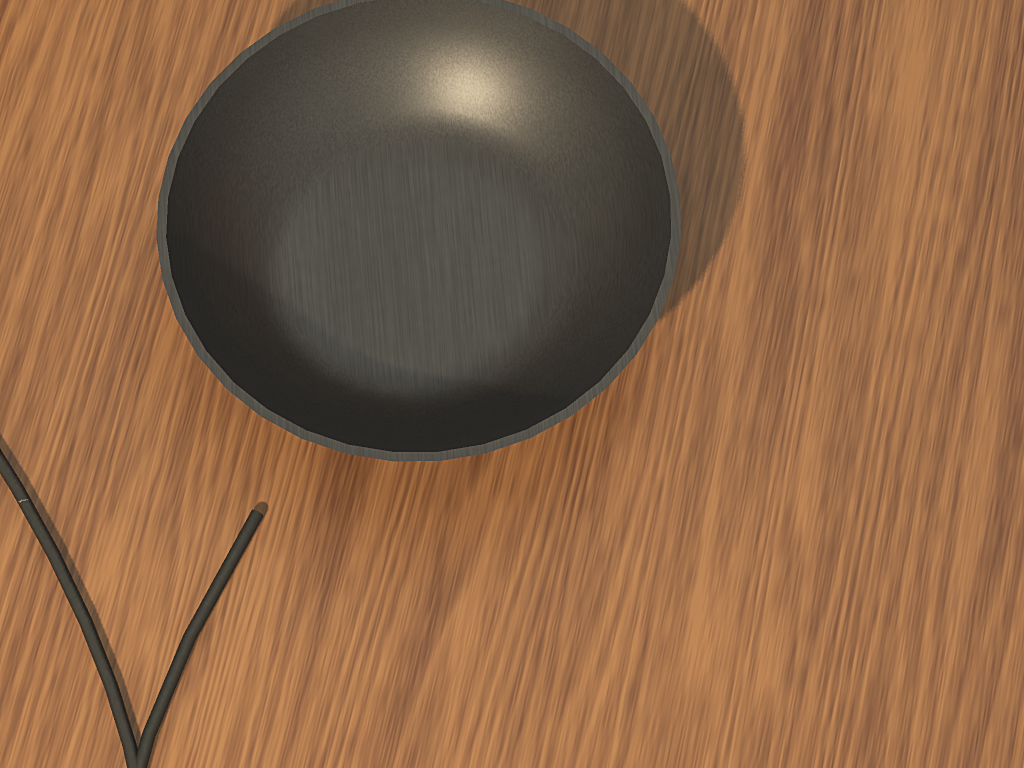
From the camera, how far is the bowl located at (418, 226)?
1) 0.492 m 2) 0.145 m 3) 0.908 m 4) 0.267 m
3) 0.908 m

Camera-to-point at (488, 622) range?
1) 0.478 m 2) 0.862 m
2) 0.862 m

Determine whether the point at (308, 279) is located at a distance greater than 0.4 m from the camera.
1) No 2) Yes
2) Yes

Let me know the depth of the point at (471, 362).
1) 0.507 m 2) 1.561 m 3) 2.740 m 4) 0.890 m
4) 0.890 m

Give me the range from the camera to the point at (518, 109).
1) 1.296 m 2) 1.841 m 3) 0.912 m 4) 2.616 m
3) 0.912 m

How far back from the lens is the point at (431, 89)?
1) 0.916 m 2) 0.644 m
1) 0.916 m

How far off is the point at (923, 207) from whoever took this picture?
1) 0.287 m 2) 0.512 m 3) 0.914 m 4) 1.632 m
3) 0.914 m

